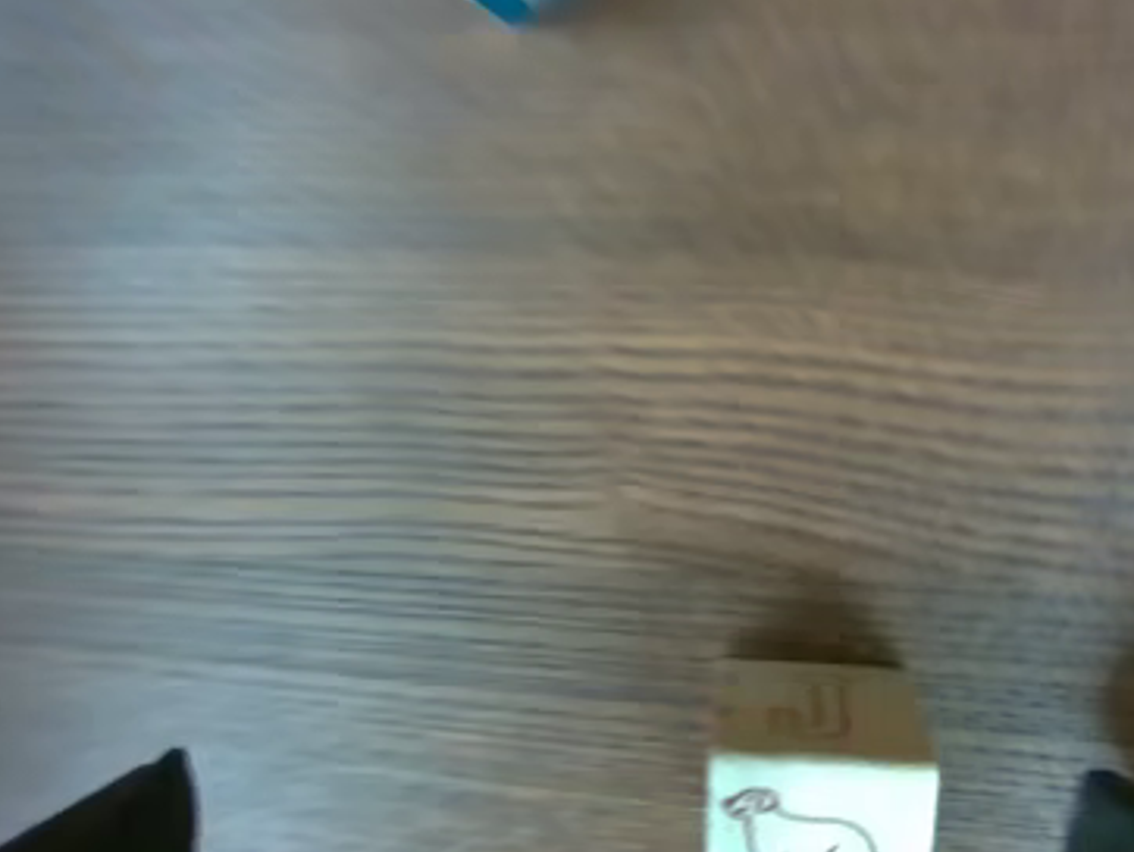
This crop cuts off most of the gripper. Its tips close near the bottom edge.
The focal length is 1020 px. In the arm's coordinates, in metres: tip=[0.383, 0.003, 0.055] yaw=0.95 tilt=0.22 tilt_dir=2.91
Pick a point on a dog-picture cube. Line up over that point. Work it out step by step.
Dog-picture cube: pixel (819, 806)
Where the gripper would land: (666, 571)
Offset right in the picture ≈ 0.021 m
Offset up in the picture ≈ -0.021 m
Picture right, in the arm's axes = (cos(yaw), sin(yaw)) = (cos(0.95), sin(0.95)) = (0.582, 0.813)
Picture up, in the arm's axes = (-sin(yaw), cos(yaw)) = (-0.813, 0.582)
Move = offset right × picture right + offset up × picture up = 0.021 × (0.582, 0.813) + (-0.021) × (-0.813, 0.582) = (0.029, 0.005) m
New position = tip + move = (0.383, 0.003) + (0.029, 0.005) = (0.412, 0.008) m
Distance to move = √(0.029² + 0.005²) = 0.029 m
Lined up before the move (within 0.02 m)? 0.029 ≥ 0.02, so no
